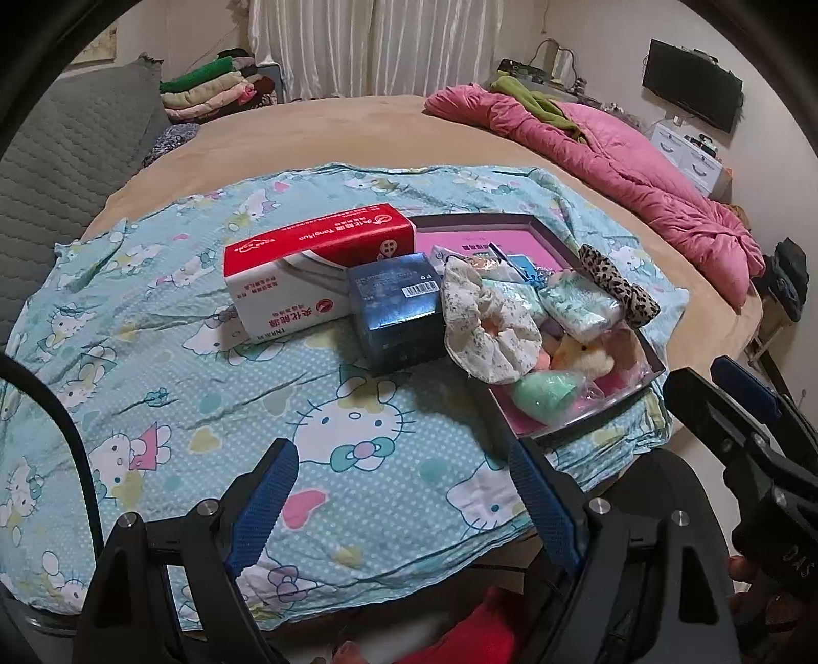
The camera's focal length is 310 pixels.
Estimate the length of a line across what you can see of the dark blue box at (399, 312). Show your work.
Actual span ≈ 9.7 cm
Edges: (387, 259), (412, 365)
Span in pixels = sqrt((412 - 387)^2 + (365 - 259)^2) = 109 px
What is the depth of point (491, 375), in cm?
23.1
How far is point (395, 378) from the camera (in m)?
0.282
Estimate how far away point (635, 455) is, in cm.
25.3
